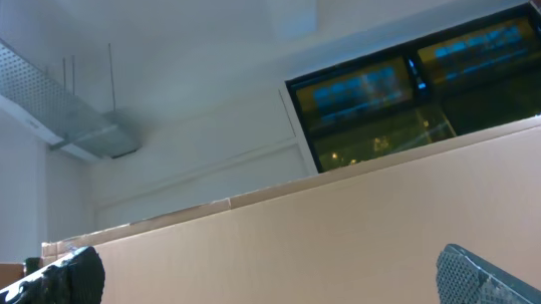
Relative to the camera, pixel (59, 159) sits at a depth of 2.5 m.
From the lens, pixel (352, 184) is about 0.9 m away.
In the real scene, pixel (328, 48) and pixel (352, 184) are separated by 1.9 m, point to point.
